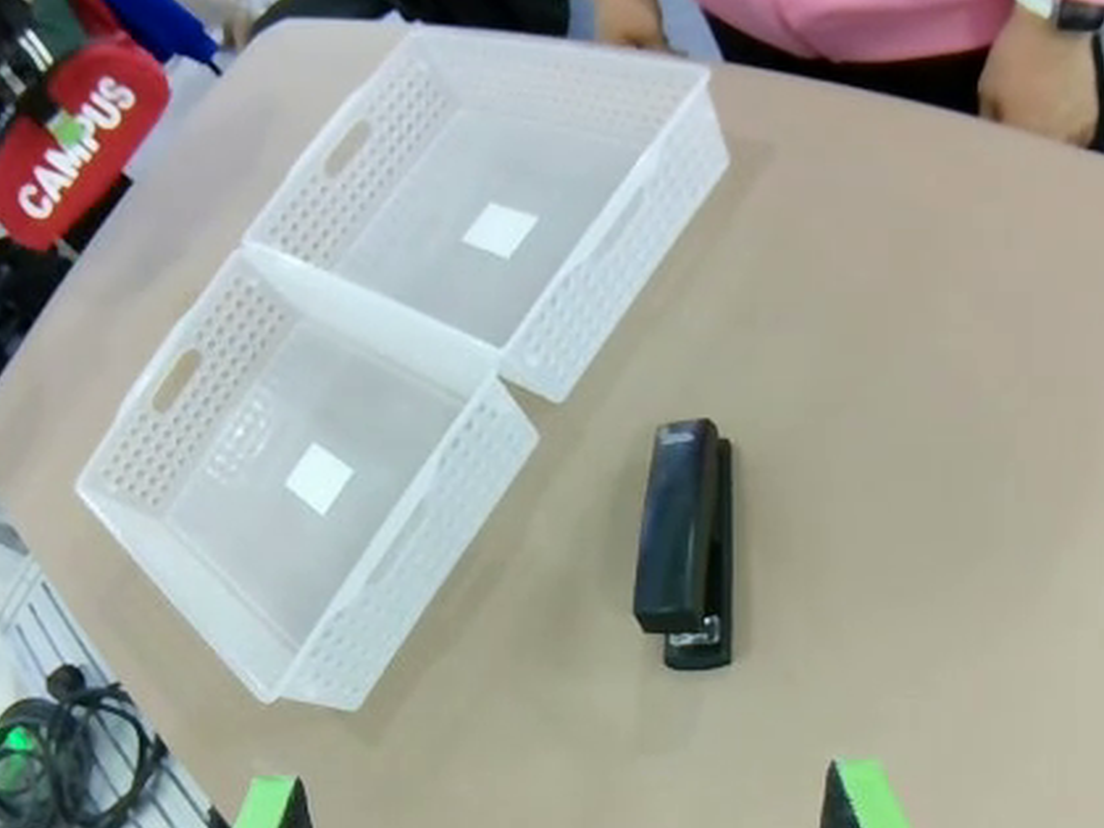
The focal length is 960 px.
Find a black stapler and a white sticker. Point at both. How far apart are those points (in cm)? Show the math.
Black stapler: at (684, 579), depth ≈ 41.1 cm
White sticker: at (503, 227), depth ≈ 63.2 cm
Gap across the image ≈ 24.3 cm
Depth gap = 63.2 − 41.1 = 22.1 cm
Distance = √(gap across the image² + depth gap²) = √(24.3² + 22.1²) = 32.8 cm
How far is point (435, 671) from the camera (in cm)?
51.9
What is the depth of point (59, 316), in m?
0.919
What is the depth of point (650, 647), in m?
0.466
